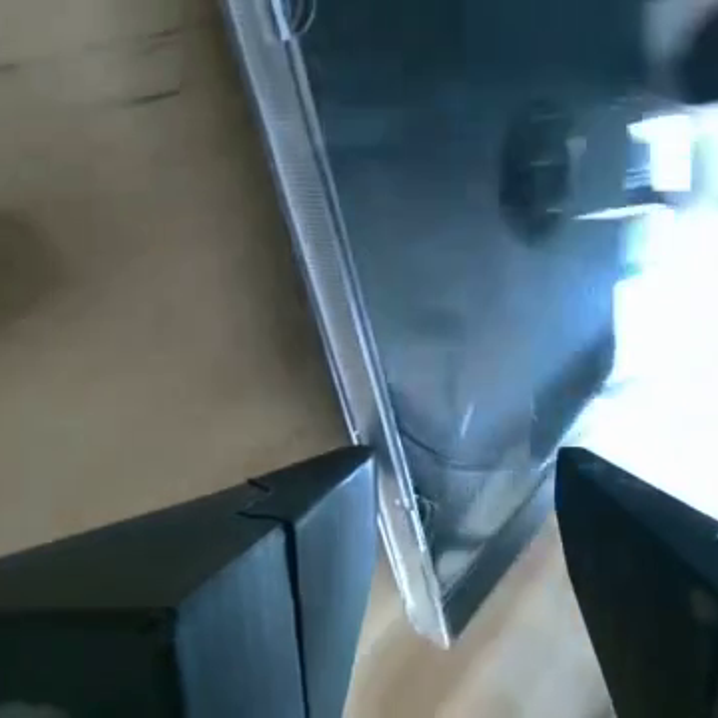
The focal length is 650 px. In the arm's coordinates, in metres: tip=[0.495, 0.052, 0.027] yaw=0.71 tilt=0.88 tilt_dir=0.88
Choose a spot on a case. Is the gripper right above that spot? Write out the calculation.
Case: at (413, 559)
Spot straight below the gripper: (378, 443)
Error right in the picture ≈ 0.005 m
Error up in the picture ≈ -0.026 m
Picture right, in the arm's axes = (cos(yaw), sin(yaw)) = (cos(0.71), sin(0.71)) = (0.758, 0.652)
Picture up, in the arm's axes = (-sin(yaw), cos(yaw)) = (-0.652, 0.758)
Move = error right × picture right + error up × picture up = 0.005 × (0.758, 0.652) + (-0.026) × (-0.652, 0.758) = (0.021, -0.016) m
Target = tip + move = (0.495, 0.052) + (0.021, -0.016) = (0.516, 0.036) m
Length of the move = √(0.021² + (-0.016)²) = 0.026 m
Lined up (within 0.02 m)? 0.026 ≥ 0.02, so no
